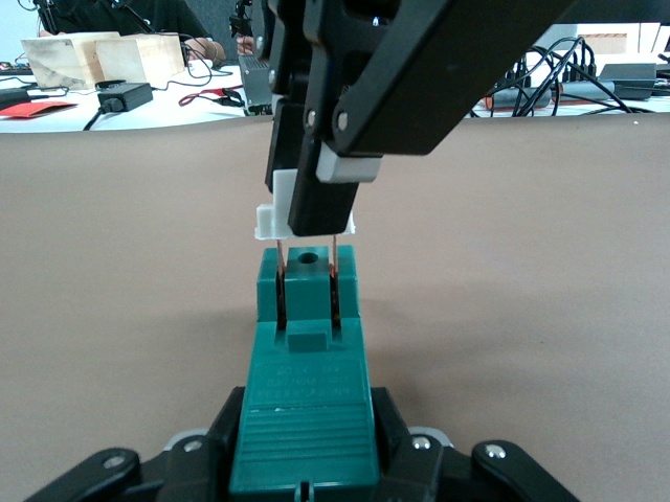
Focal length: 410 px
From the lens, pixel [374, 166] is about 13.0 cm away.
From the camera's viewpoint, the farther of pixel [306, 152] and pixel [280, 260] is pixel [280, 260].
The estimated depth of pixel [416, 56] from the camera is 9.1 cm.
